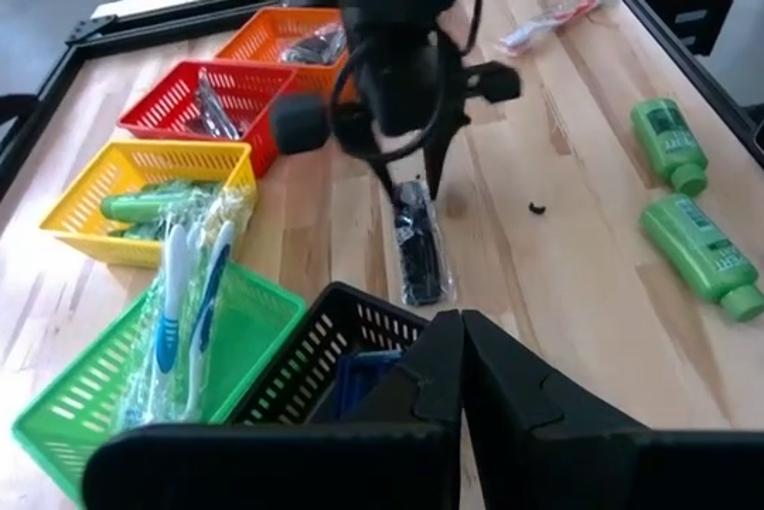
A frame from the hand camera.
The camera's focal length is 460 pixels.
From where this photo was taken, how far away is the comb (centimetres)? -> About 36cm
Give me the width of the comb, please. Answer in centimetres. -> About 3cm
